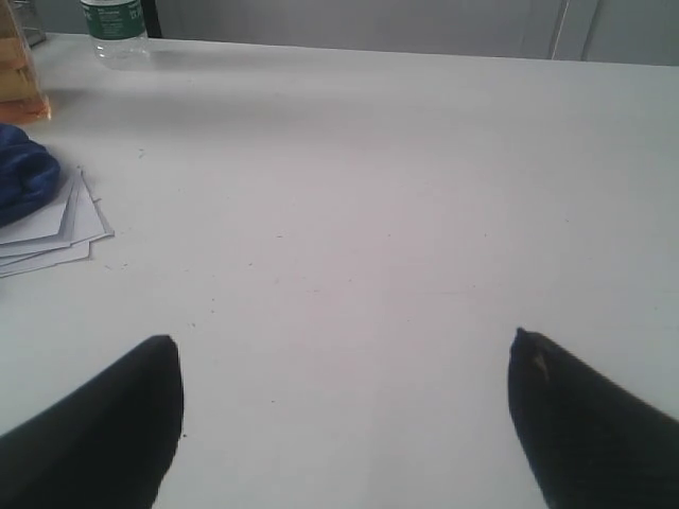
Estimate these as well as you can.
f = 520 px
Prompt: Which has the larger distance to the camera, pixel [177, 399] or the bottle at [115, 21]?
Response: the bottle at [115, 21]

Prompt: pixel [263, 211] vs pixel [367, 93], which is further away
Response: pixel [367, 93]

Prompt: How far is it from the bottle at [115, 21] over to pixel [177, 399]?
Response: ~56.4 centimeters

Prompt: Which would the camera see as farther away: pixel [399, 344] or pixel [283, 436]?
Response: pixel [399, 344]

Prompt: How far is pixel [413, 72] from me, looking through this camera?
Response: ~64.3 centimeters

Prompt: Find the depth of pixel [160, 56].
Response: ~67.0 centimeters

Prompt: Measure how far pixel [399, 344] and pixel [283, 436] are from each other.
Response: ~8.1 centimeters

